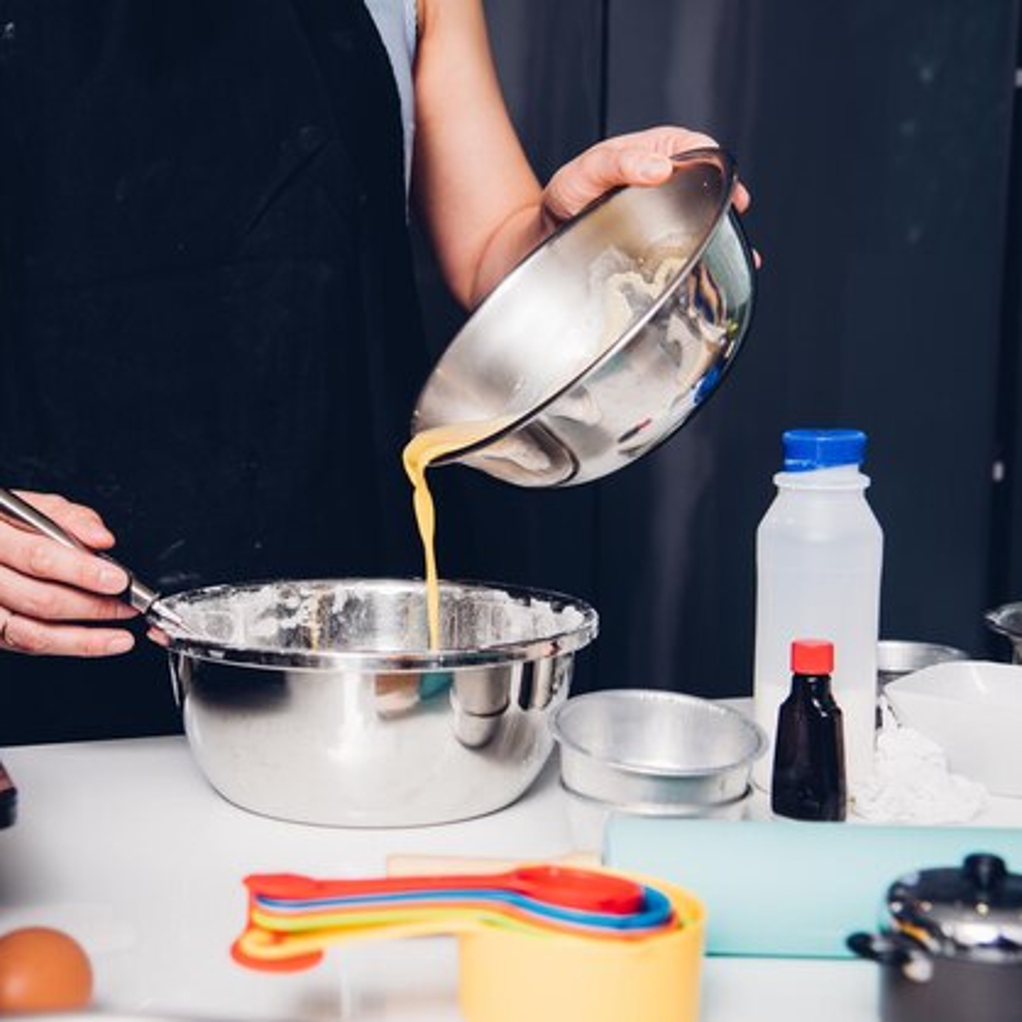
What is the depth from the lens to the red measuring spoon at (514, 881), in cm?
71.2
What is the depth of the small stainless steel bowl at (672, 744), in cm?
99.5
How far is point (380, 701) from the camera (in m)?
0.951
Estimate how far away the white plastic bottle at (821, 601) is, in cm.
104.3
